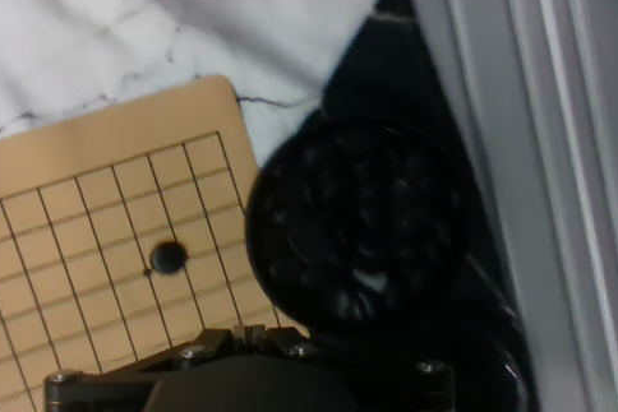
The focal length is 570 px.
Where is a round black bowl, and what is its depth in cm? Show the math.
Location: (356, 231)
Edge pixels: (247, 227), (464, 227)
Apparent span = 464 − 247 = 217 px
Physical span ≈ 12.4 cm
Depth = focal length × physical span / apparent span = 570 × 12.4 / 217 = 32.6 cm
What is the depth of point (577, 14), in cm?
37.6
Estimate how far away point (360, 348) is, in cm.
37.0
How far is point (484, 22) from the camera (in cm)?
37.2
